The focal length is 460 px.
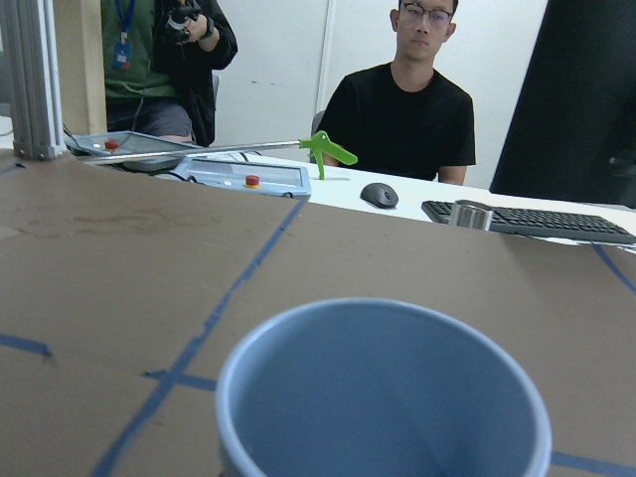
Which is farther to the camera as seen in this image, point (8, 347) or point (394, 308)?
point (8, 347)

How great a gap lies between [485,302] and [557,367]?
0.382 ft

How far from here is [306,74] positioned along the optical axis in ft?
7.989

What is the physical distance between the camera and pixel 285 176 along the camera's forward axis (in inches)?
42.27

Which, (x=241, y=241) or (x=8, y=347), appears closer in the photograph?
(x=8, y=347)

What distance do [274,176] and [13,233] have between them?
610 millimetres

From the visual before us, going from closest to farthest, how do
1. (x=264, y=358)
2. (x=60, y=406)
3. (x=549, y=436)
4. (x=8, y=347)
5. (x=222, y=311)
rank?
(x=549, y=436)
(x=264, y=358)
(x=60, y=406)
(x=8, y=347)
(x=222, y=311)

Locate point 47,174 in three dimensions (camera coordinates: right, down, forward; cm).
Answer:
(-43.7, -10.0, 73.6)

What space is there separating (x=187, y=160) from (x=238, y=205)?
0.363 m

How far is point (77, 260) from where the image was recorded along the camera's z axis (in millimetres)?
478

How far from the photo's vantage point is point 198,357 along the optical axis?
345 millimetres

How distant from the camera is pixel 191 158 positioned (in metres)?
1.018

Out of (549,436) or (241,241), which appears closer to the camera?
(549,436)

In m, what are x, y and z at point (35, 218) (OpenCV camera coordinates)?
(-0.355, -0.024, 0.574)

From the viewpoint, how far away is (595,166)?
2.048ft

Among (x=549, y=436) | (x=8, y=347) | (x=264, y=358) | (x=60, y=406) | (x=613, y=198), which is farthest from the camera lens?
(x=613, y=198)

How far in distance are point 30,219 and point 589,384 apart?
62.6 centimetres

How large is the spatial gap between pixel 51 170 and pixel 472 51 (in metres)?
2.073

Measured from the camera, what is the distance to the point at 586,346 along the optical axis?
16.82 inches

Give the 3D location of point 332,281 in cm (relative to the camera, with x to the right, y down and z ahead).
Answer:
(1.4, 4.9, 50.1)

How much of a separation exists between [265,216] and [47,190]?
31.9cm

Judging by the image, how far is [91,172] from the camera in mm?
787

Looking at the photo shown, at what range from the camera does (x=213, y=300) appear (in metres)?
0.431
